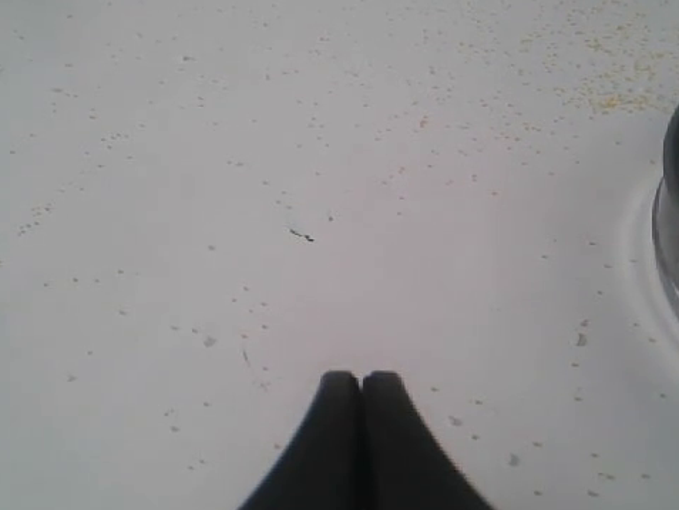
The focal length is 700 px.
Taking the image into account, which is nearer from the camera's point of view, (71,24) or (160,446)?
(160,446)

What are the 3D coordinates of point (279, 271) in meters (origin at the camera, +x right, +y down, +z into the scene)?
(-0.027, 0.007, 0.314)

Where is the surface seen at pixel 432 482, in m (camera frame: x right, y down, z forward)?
(0.011, 0.026, 0.082)

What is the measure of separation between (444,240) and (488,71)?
0.139m

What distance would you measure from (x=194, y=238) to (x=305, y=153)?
7.8cm

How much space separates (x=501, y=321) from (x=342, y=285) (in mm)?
69

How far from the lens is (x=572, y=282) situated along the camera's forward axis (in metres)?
0.297

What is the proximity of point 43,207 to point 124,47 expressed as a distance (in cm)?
15.1

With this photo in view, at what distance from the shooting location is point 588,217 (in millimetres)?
322

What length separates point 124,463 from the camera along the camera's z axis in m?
0.257

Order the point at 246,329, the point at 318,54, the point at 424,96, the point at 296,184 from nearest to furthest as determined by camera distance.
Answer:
the point at 246,329 → the point at 296,184 → the point at 424,96 → the point at 318,54

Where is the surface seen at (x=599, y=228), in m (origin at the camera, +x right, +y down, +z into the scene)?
(0.118, -0.012, 0.316)

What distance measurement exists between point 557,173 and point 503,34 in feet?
0.431

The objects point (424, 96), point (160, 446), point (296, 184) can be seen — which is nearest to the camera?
point (160, 446)

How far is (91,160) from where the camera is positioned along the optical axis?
1.242 feet

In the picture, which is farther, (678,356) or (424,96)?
(424,96)

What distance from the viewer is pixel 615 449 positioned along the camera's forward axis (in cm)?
24.6

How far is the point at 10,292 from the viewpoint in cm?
31.8

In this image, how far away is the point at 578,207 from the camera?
12.88 inches

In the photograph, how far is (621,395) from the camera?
0.853 ft

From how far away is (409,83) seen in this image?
0.405m

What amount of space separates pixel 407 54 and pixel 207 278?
0.201m

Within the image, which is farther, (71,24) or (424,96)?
(71,24)
